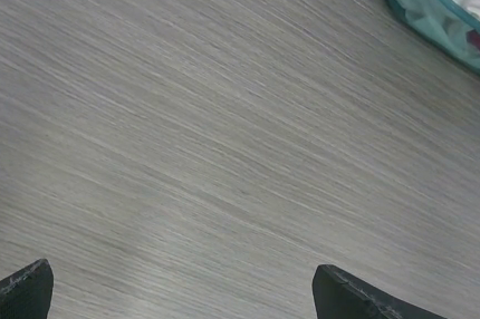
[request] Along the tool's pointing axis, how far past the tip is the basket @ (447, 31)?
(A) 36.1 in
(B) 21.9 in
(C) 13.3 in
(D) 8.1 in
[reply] C
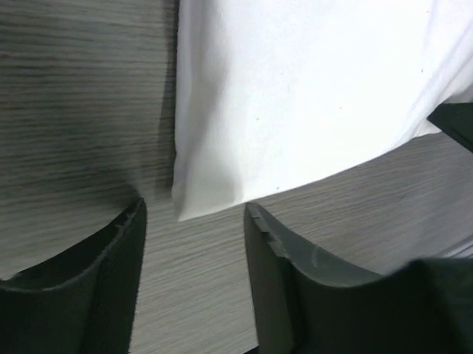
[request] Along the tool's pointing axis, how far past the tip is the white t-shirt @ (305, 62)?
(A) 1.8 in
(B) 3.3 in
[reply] A
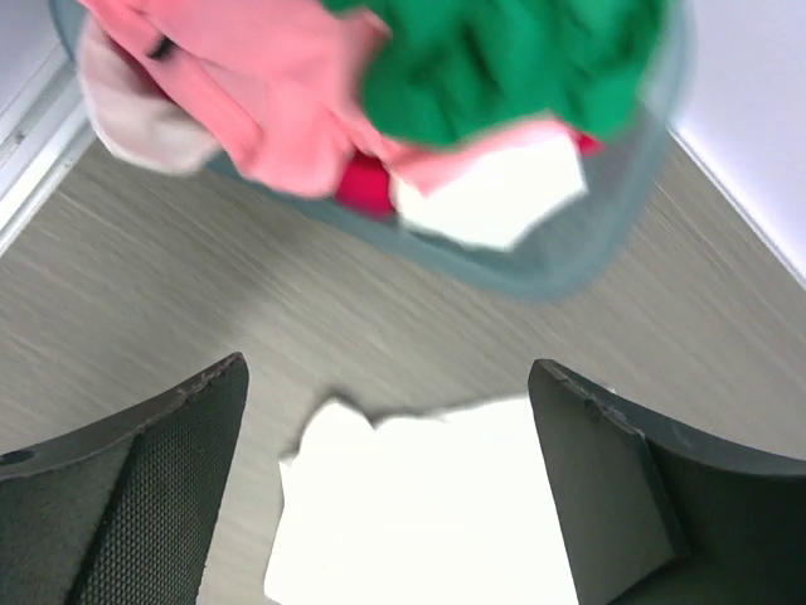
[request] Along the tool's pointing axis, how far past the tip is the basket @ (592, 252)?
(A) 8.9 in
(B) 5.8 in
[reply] A
